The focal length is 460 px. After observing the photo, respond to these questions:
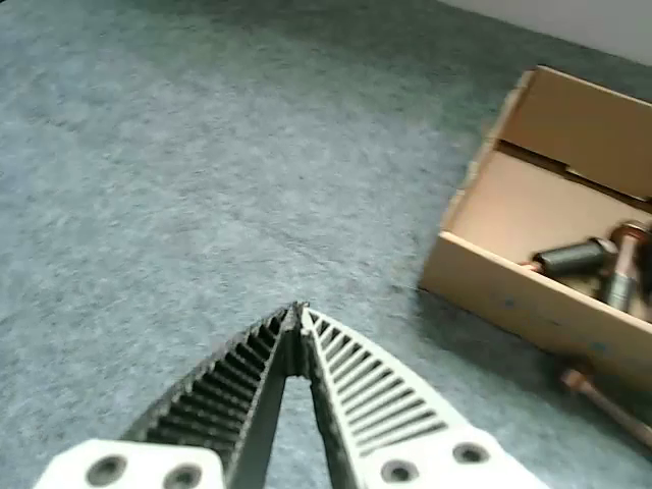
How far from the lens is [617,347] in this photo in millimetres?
207

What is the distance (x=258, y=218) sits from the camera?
280 mm

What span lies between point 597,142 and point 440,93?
11.5 centimetres

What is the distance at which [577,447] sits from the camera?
21.3cm

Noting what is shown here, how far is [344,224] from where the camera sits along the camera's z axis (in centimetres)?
27.9

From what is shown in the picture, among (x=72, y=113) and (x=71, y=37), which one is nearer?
(x=72, y=113)

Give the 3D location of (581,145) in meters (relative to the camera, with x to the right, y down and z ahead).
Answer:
(0.161, -0.062, 0.291)

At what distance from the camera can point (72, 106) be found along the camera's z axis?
329 millimetres

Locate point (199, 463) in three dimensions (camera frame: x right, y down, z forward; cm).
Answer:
(-2.0, 3.4, 7.2)

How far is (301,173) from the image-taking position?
300 mm

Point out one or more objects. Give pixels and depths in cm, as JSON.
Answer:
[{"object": "box wall", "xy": [509, 300], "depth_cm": 22.1}, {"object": "loose bolt", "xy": [612, 409], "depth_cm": 22.2}]

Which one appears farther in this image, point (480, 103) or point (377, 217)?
point (480, 103)

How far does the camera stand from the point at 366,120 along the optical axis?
330mm

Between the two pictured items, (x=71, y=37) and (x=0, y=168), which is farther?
(x=71, y=37)

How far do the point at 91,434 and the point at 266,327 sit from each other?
14.7 centimetres

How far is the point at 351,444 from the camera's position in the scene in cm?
8.1

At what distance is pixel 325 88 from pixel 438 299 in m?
0.187

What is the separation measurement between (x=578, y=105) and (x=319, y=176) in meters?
0.163
